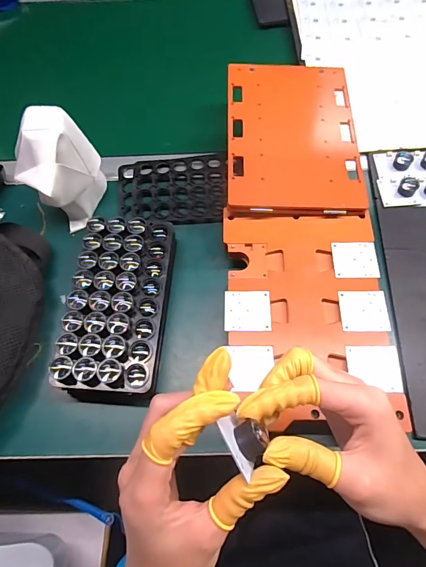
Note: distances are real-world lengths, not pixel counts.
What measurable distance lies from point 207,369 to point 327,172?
319 millimetres

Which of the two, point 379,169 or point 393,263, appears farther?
point 379,169

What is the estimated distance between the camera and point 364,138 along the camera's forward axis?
0.53 meters

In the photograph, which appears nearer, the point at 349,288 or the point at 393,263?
the point at 349,288

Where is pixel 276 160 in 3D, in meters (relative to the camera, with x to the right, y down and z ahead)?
(0.076, -0.148, 0.452)

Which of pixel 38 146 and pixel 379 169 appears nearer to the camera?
pixel 38 146

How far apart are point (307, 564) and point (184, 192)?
51.5 cm

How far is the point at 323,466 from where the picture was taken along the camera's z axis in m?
0.22

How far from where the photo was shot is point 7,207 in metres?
0.50

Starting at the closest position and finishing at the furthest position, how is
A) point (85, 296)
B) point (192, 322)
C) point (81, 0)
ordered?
point (85, 296) → point (192, 322) → point (81, 0)

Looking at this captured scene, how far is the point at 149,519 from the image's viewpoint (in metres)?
0.21

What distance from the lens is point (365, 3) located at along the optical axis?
2.096 ft

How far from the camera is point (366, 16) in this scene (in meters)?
0.62

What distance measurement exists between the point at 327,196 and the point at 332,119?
0.12 metres

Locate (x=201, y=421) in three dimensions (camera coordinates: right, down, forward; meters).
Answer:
(-0.006, 0.076, 0.206)

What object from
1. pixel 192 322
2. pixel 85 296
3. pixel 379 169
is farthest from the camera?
pixel 379 169

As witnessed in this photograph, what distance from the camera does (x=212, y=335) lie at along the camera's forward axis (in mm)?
421

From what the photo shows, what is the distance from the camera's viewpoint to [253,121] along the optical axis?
472 mm

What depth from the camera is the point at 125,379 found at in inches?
14.37

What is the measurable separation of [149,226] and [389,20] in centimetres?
54.3

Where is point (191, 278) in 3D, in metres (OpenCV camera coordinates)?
(-0.026, -0.006, 0.454)

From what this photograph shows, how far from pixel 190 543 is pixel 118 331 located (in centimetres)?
20.3

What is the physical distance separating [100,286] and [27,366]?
116mm
